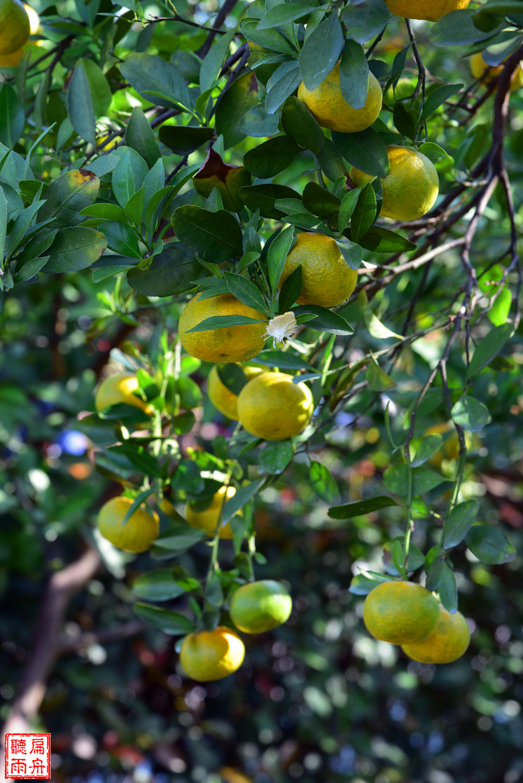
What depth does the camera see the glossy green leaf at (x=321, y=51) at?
about 51.8 centimetres
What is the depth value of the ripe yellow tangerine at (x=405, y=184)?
about 58.0 centimetres
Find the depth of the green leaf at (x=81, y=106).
about 70.5 centimetres
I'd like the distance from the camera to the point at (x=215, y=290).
about 54.7 centimetres
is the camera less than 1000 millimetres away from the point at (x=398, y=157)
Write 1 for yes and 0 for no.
1
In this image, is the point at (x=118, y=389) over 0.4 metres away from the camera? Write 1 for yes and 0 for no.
1
